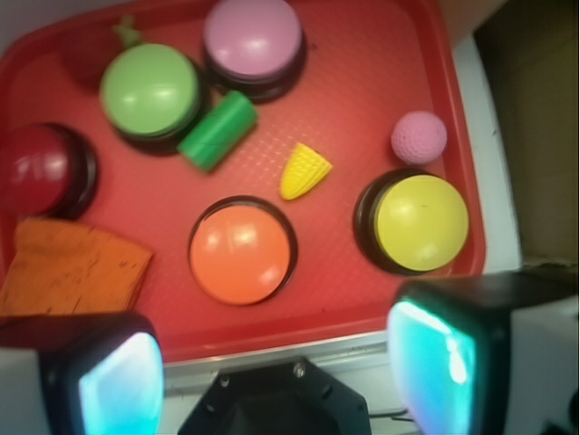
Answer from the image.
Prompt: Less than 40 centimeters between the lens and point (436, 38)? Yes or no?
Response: Yes.

